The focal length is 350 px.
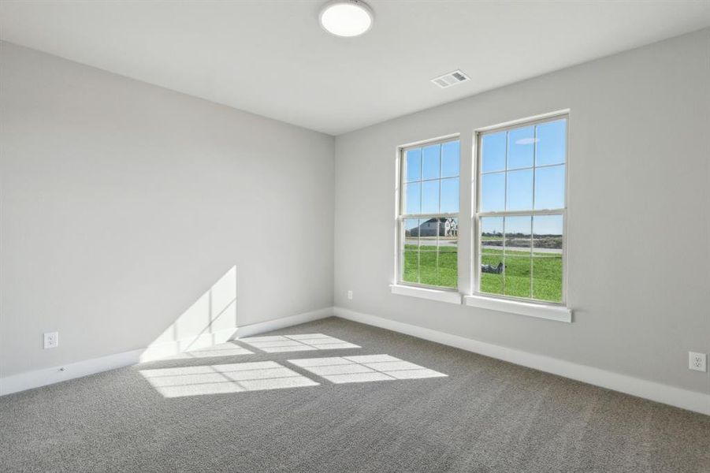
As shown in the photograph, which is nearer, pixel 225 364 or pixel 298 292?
pixel 225 364

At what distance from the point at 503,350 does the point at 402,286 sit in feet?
4.51

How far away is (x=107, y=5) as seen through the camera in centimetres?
229

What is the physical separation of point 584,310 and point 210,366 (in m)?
3.41

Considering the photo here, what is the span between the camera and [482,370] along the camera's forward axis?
323 centimetres

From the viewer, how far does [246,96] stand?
3750 millimetres

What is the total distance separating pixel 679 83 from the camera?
2.58 meters

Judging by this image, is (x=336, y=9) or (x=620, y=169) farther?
(x=620, y=169)

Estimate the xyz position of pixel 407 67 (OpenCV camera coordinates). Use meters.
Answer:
(0.47, -1.49, 3.08)

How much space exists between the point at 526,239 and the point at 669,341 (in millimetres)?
1301

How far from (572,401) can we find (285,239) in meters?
3.51

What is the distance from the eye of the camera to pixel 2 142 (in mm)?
2686

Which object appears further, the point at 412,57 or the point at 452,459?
the point at 412,57

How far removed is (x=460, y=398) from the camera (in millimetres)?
2678

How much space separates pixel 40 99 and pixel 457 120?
3.84 m

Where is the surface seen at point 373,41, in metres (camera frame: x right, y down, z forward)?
(0.14, -1.50, 2.67)

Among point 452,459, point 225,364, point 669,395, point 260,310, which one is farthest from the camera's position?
point 260,310

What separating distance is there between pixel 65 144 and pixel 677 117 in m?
4.88

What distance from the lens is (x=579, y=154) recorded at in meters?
3.04

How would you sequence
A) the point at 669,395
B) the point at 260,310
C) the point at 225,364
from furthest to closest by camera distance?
the point at 260,310 → the point at 225,364 → the point at 669,395

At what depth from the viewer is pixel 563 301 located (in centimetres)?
318

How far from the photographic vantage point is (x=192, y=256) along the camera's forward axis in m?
3.78

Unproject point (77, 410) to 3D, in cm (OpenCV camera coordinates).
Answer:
(-196, 123, 246)
